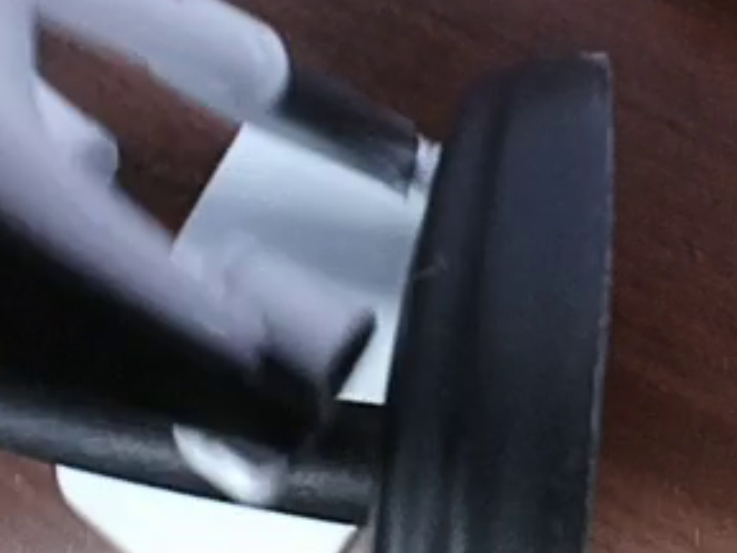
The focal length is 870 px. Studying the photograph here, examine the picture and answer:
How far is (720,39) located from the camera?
0.165m

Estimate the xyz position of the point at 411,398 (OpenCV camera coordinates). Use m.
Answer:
(0.003, 0.009, 0.064)

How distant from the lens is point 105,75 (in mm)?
205

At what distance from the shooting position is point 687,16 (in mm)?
168

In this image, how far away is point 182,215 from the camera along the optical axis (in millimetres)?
195

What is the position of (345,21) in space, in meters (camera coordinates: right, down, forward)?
(-0.005, -0.057, 0.189)

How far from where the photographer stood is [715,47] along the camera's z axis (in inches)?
6.52

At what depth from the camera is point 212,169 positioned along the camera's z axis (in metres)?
0.194

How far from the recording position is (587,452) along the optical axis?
6.0 cm

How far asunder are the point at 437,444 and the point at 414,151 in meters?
0.104

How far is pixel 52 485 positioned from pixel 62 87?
0.326 feet

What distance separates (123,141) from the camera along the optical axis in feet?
0.662

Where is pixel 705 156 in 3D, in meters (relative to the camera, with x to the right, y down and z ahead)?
(0.068, -0.023, 0.165)

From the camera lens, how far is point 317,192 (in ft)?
0.591

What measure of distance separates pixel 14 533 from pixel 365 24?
5.97 inches

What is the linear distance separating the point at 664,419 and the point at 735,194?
47mm
